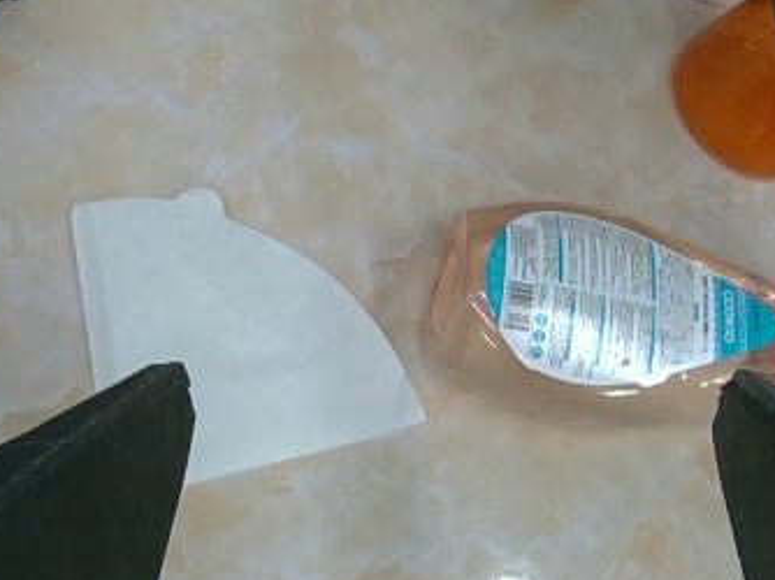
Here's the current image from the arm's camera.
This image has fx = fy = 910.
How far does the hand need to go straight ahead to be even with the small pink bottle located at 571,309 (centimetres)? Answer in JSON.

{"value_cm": 12.8}

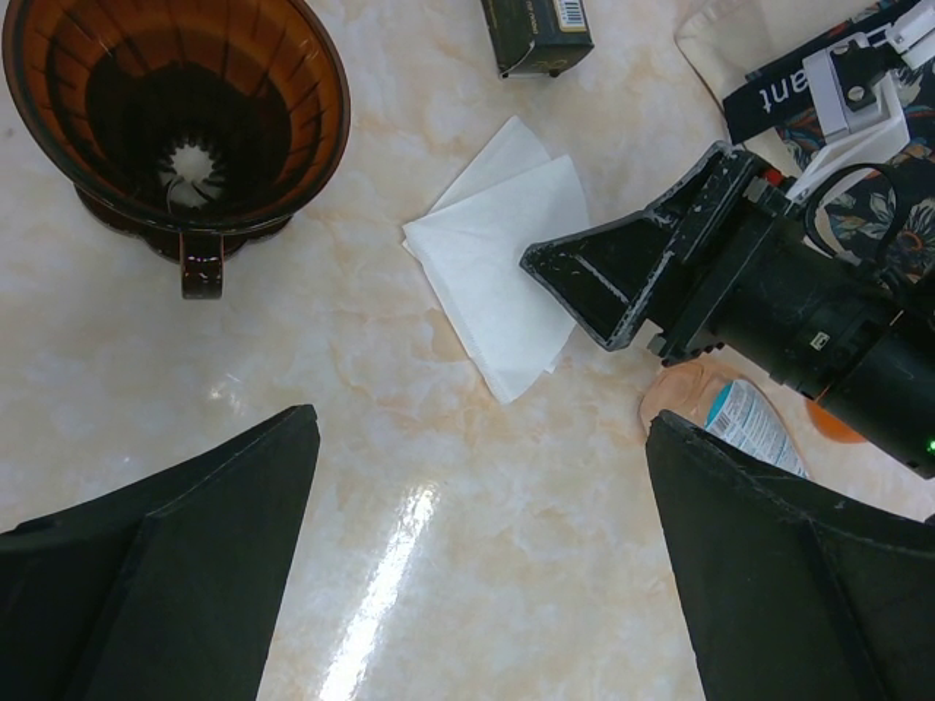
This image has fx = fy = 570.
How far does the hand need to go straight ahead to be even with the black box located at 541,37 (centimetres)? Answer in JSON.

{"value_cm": 25.4}

